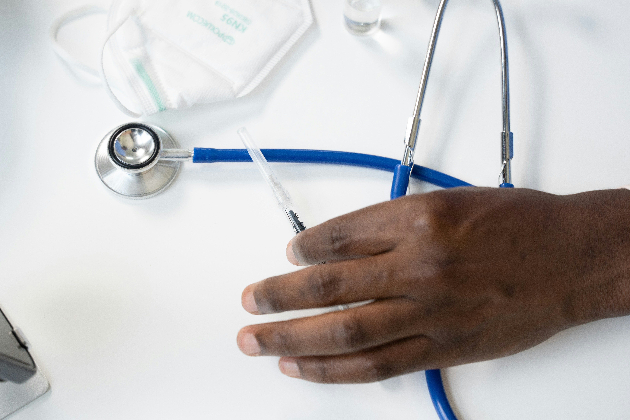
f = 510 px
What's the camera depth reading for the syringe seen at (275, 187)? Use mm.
271 millimetres.

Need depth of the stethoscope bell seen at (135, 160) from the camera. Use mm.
280 millimetres.

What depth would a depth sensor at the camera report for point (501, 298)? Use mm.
238 millimetres.

